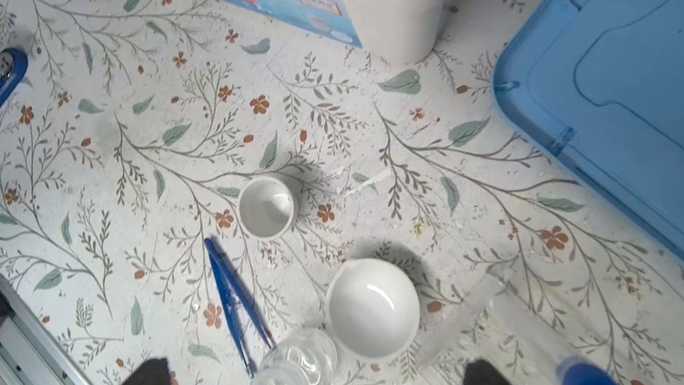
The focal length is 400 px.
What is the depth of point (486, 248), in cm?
28.5
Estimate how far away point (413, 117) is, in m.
0.312
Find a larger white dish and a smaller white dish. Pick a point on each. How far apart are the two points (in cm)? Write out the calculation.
Larger white dish: pixel (373, 307), depth ≈ 29.1 cm
Smaller white dish: pixel (267, 206), depth ≈ 32.4 cm
Difference in the image plane ≈ 10.4 cm
Depth difference = 32.4 - 29.1 = 3.3 cm
Total distance = sqrt(difference in the image plane^2 + depth difference^2) = sqrt(10.4^2 + 3.3^2) = 10.9 cm
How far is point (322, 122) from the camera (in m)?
0.330
